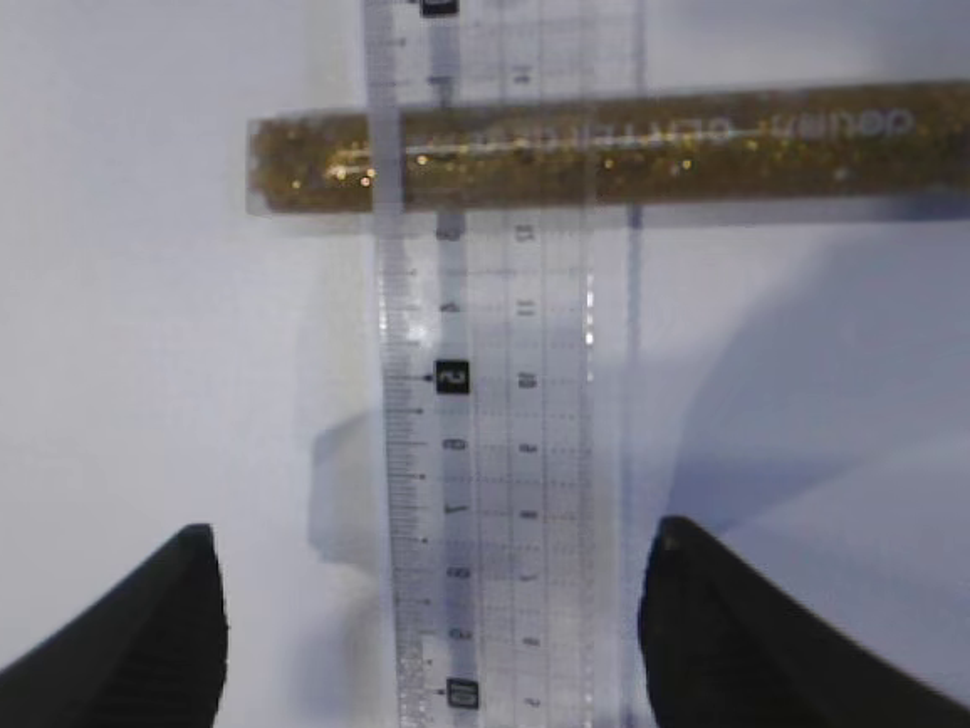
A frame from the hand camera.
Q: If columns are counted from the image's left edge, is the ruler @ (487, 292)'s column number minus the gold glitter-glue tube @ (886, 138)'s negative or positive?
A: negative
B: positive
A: A: negative
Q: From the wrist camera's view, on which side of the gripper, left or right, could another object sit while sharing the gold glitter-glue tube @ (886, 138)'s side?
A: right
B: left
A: A: right
